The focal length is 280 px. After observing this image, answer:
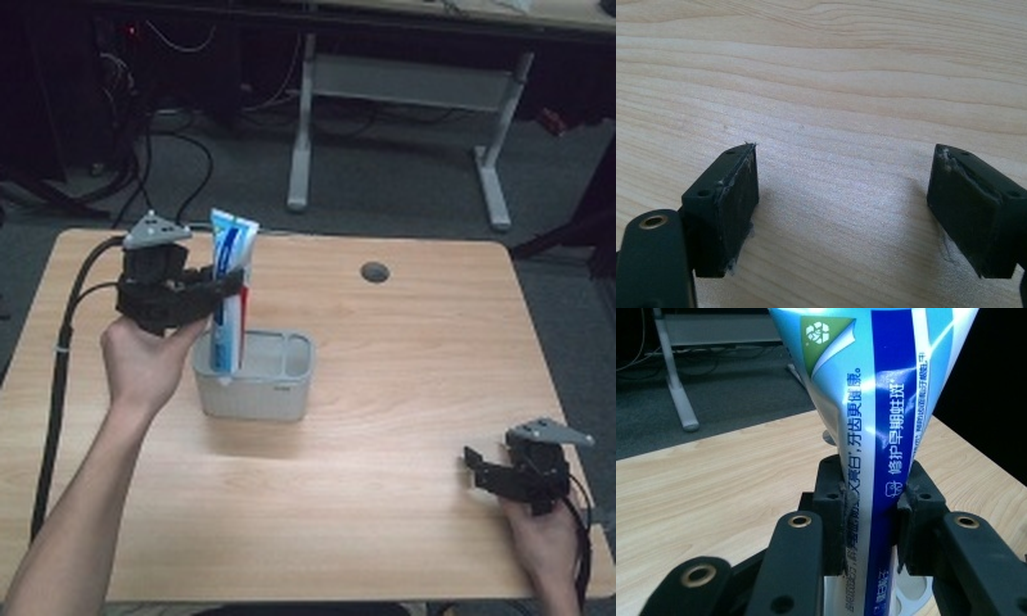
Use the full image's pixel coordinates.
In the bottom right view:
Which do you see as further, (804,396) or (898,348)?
(804,396)

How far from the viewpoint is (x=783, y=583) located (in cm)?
5.2

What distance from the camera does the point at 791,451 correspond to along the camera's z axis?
46.4 centimetres

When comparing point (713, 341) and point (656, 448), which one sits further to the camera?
point (713, 341)

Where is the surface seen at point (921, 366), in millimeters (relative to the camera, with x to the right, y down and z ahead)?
(25, -24, 69)

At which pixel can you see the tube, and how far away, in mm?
(874, 436), 74 mm

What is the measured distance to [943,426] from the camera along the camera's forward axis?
0.57m

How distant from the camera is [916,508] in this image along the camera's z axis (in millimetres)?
75

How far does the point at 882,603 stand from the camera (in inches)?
3.77

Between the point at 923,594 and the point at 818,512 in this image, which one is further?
the point at 923,594

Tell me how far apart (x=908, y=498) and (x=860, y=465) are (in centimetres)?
1.8

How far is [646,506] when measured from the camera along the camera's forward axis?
361 mm

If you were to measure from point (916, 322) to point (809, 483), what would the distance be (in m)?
0.36

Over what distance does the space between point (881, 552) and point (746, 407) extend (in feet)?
5.18

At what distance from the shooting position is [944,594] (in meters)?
0.07

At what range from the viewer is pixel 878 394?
71 millimetres

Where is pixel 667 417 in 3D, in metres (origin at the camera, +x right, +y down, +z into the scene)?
(-0.761, -0.221, 1.433)

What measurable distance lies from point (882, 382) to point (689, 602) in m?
0.06
